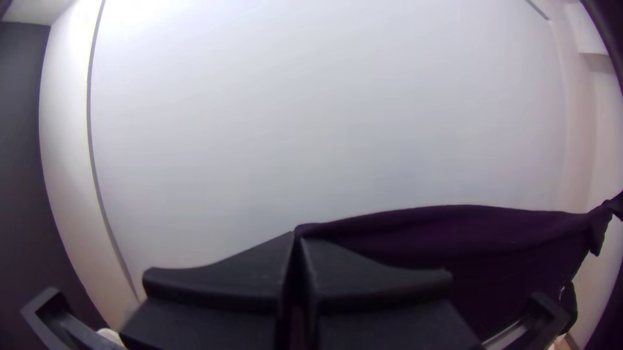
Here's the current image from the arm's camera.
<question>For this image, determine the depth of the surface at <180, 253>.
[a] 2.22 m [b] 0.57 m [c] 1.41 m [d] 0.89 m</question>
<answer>[b] 0.57 m</answer>
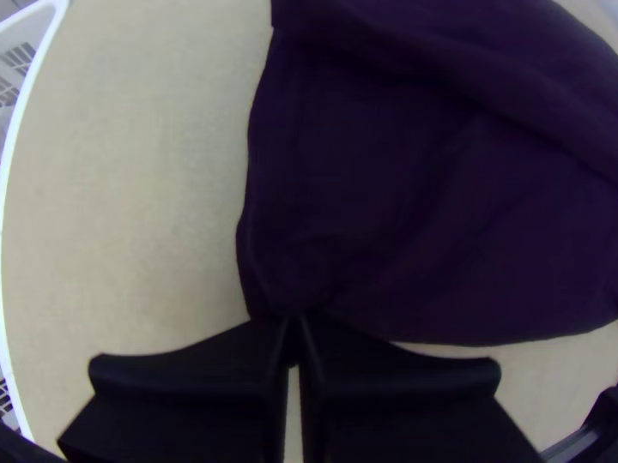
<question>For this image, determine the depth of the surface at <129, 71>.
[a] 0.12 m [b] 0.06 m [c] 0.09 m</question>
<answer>[a] 0.12 m</answer>
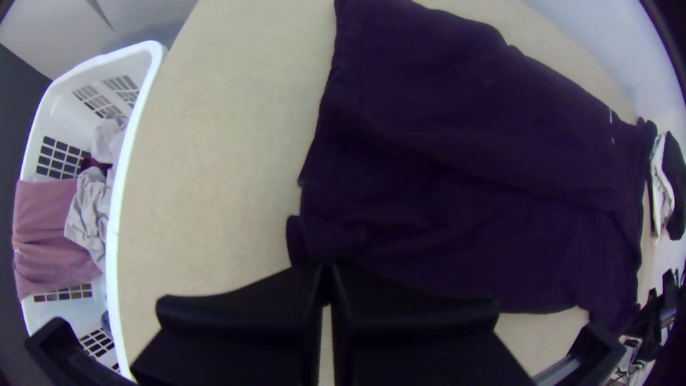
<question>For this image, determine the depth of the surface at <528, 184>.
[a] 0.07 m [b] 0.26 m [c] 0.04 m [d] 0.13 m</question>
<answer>[d] 0.13 m</answer>
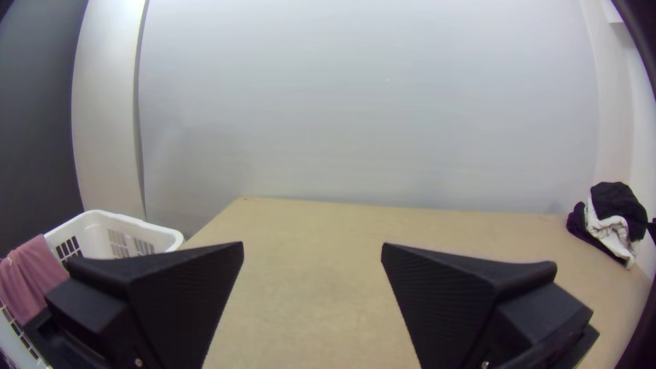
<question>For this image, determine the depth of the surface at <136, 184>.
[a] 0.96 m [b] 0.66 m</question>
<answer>[b] 0.66 m</answer>
